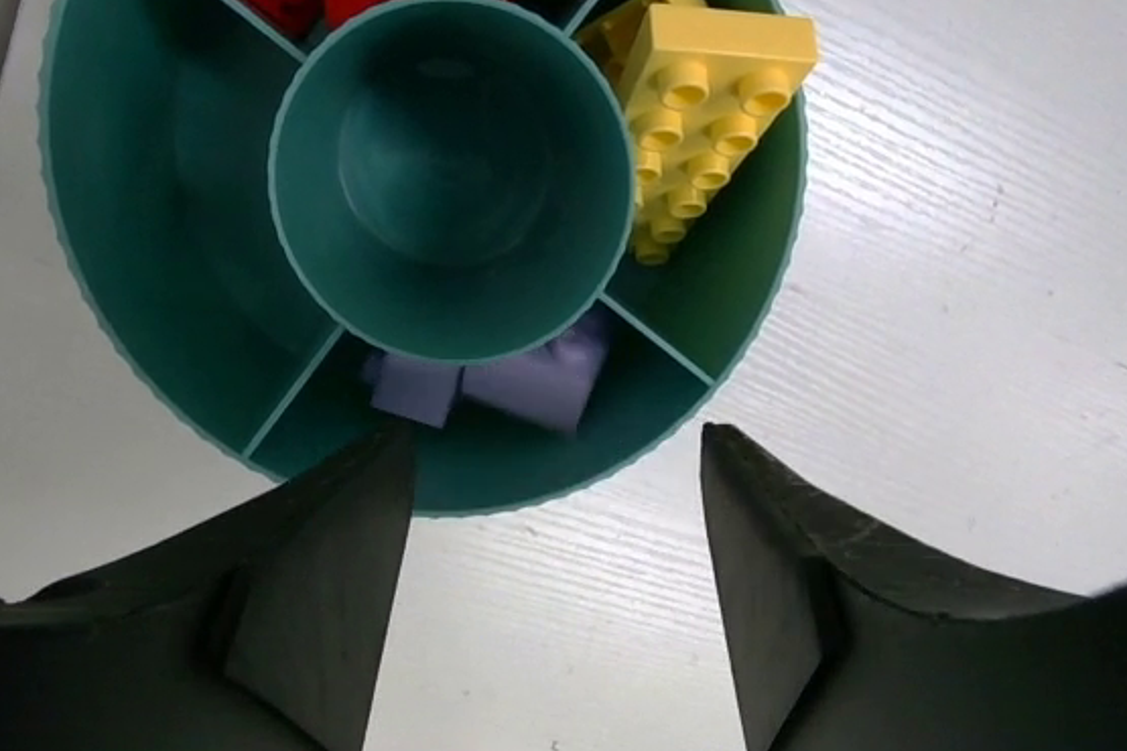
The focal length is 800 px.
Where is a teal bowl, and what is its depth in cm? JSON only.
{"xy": [167, 90], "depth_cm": 19.5}
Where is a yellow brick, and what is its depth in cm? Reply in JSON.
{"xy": [709, 78], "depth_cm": 14.7}
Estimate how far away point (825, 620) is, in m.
0.072
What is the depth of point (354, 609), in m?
0.113
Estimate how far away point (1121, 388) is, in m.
0.319
